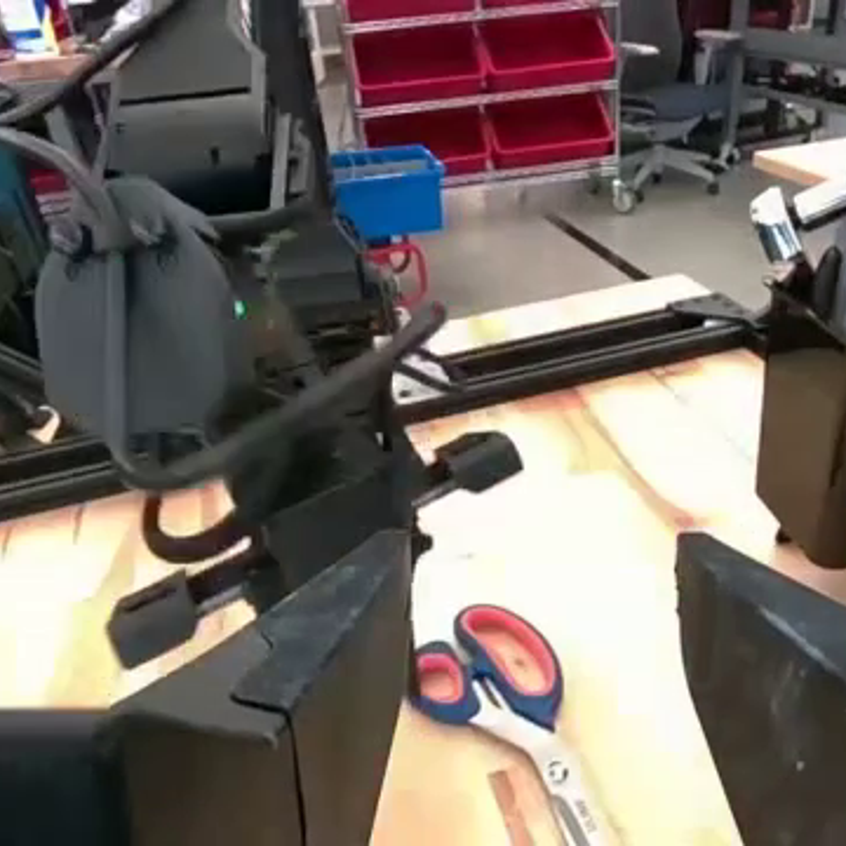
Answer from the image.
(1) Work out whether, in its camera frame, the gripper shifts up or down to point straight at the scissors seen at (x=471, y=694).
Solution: down
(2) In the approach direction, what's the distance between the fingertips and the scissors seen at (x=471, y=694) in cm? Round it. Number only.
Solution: 22
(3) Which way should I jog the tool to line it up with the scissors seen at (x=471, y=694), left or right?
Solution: left
